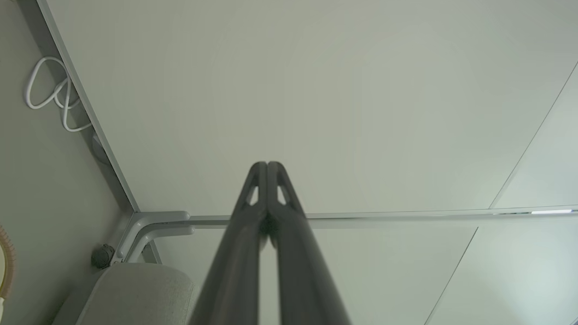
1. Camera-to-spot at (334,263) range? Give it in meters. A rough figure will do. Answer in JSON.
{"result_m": 1.02}
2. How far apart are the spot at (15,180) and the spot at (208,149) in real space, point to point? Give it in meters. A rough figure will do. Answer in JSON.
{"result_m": 0.42}
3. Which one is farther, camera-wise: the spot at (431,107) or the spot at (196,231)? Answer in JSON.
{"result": "spot at (196,231)"}
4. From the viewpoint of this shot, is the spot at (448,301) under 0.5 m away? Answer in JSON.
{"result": false}
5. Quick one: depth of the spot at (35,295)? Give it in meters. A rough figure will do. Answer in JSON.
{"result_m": 0.55}
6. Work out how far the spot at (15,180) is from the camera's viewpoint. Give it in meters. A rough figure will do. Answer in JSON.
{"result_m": 0.51}
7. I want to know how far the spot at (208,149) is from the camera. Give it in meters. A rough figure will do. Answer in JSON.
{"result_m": 0.74}
